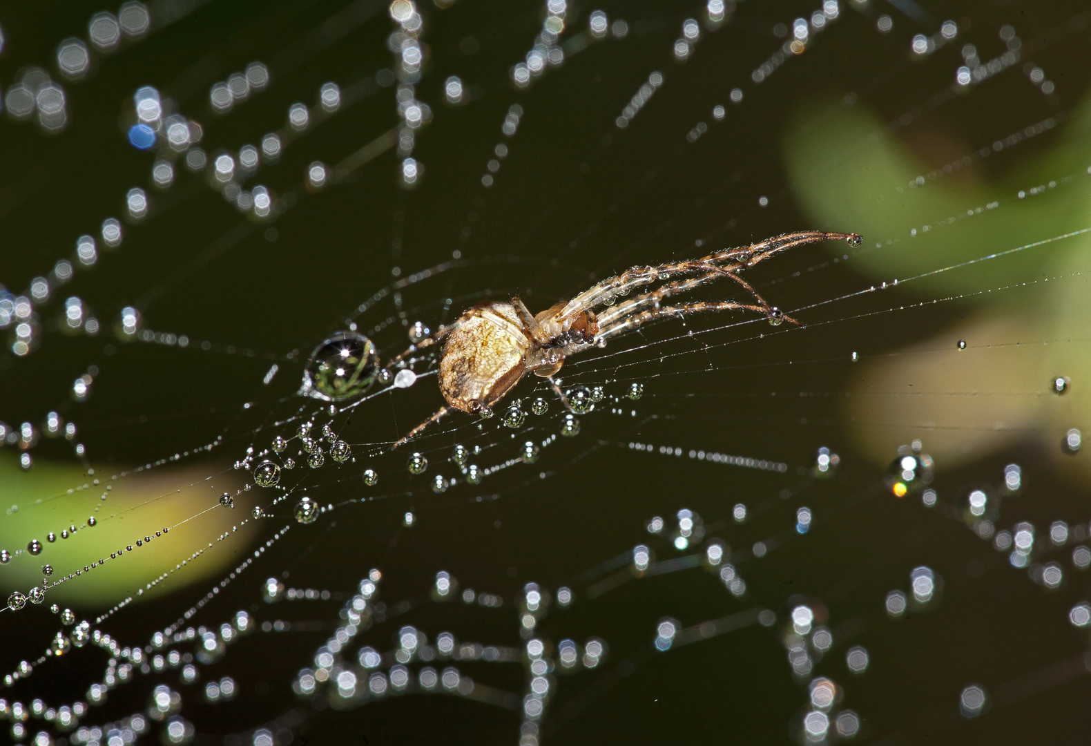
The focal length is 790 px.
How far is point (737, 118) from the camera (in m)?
0.035
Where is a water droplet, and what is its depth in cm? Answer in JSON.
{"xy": [340, 367], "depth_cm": 2.7}
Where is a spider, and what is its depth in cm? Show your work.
Pixel: (578, 323)
Edge pixels: (385, 369), (857, 235)
Size in the image = √((857 − 385)² + (369 − 235)²) = 491 px
True size ≈ 1.9 cm
Distance from the camera = focal length × true size ÷ size in the image = 790 × 1.9 ÷ 491 = 3.1 cm
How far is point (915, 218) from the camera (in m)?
0.036
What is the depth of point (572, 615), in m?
0.043
